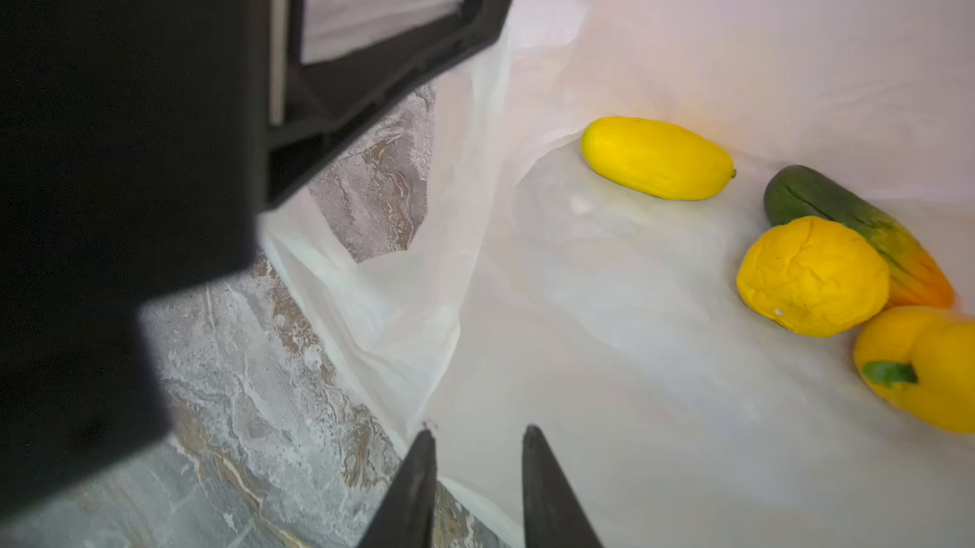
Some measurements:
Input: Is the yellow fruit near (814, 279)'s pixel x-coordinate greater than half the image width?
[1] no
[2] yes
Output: 2
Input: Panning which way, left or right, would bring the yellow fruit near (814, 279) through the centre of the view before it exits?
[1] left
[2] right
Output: 2
